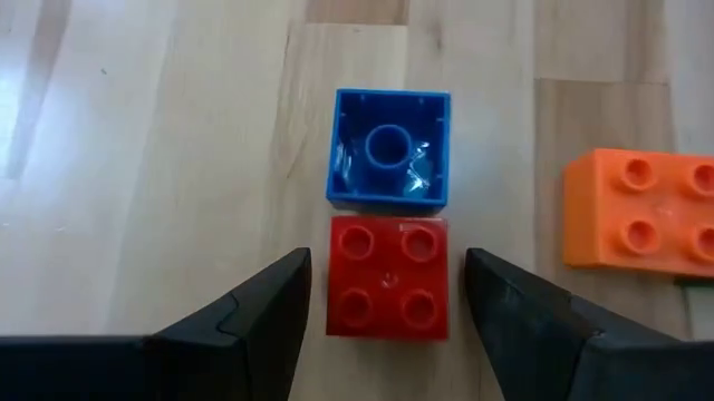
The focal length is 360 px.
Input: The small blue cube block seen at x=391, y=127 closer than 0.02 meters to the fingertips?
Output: No.
